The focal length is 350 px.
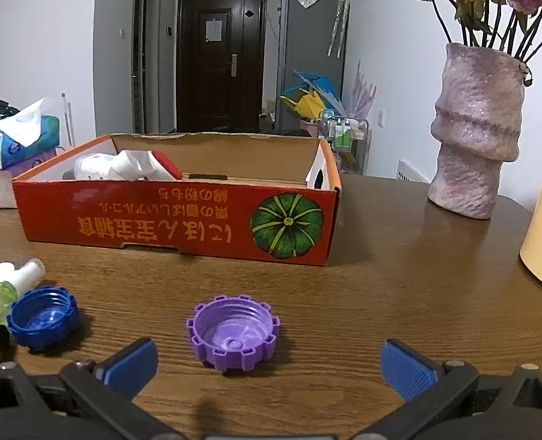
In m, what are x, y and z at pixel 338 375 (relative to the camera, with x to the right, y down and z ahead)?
(0.040, 0.092, 0.188)

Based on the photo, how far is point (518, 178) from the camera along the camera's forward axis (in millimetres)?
635

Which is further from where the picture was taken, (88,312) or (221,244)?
(221,244)

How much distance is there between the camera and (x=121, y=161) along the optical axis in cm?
24.8

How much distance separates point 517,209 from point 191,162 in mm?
566

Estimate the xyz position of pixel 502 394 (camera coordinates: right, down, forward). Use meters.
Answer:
(0.056, 0.040, 0.061)

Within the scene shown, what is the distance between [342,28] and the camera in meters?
2.60

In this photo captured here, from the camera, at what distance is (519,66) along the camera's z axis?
330mm

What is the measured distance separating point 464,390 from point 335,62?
120.97 inches

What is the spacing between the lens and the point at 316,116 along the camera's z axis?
2.46 meters

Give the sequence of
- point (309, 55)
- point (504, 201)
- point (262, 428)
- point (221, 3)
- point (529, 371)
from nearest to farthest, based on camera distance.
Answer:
point (529, 371), point (262, 428), point (504, 201), point (309, 55), point (221, 3)

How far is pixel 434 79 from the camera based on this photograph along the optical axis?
1.10 metres

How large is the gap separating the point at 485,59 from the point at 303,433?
1.497 feet

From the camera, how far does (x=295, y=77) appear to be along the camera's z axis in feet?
9.04

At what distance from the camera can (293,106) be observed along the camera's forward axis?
265.8 cm

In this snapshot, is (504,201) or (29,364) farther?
(504,201)

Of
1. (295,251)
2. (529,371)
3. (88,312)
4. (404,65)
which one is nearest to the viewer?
(529,371)

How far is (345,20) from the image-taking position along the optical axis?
2.56 metres

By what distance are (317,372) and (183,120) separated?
483.3 cm

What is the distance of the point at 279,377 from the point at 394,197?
0.37 meters

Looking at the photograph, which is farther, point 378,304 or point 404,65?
point 404,65

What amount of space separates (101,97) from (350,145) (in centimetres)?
205.6

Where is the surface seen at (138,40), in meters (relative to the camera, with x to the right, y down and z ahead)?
(-1.413, -1.984, 3.197)
